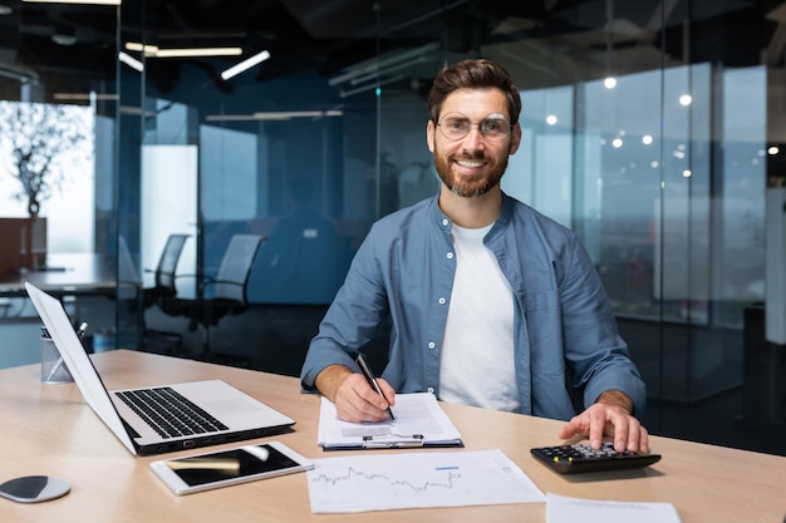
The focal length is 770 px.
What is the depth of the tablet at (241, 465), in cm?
121.0
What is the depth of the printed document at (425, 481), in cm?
116.5
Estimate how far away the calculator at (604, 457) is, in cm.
123.0
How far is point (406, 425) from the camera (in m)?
1.418
